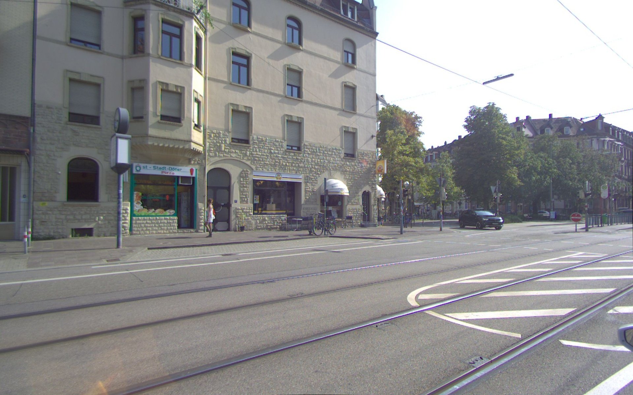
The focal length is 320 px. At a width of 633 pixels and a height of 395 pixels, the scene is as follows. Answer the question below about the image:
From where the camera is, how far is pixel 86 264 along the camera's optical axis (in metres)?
9.66

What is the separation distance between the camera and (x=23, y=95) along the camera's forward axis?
45.7ft

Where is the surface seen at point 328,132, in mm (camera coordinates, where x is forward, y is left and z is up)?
(23863, -731, 4788)

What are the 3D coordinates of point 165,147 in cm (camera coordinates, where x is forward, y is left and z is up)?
(1646, 775, 256)

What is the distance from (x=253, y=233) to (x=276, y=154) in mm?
5791

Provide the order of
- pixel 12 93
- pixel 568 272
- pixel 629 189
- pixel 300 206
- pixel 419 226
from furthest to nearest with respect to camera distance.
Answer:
1. pixel 629 189
2. pixel 419 226
3. pixel 300 206
4. pixel 12 93
5. pixel 568 272

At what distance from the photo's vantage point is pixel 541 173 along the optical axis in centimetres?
4018

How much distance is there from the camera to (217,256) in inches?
428

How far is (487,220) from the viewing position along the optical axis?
85.7 feet

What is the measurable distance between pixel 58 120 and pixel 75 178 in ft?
22.1

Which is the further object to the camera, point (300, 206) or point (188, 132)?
point (300, 206)

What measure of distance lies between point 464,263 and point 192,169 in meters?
14.6

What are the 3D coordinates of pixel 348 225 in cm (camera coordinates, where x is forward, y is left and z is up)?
(2398, -218, -184)

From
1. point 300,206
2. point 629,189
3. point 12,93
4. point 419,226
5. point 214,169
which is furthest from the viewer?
point 629,189

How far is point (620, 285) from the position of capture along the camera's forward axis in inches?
249

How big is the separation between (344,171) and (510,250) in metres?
14.5

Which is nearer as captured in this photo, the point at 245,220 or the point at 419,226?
the point at 245,220

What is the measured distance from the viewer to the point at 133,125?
1574 cm

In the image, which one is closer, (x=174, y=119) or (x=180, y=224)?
(x=174, y=119)

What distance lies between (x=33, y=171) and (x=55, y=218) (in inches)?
82.8

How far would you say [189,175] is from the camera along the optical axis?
17771 mm

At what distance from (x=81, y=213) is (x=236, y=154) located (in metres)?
8.22

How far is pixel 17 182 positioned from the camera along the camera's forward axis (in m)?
13.7
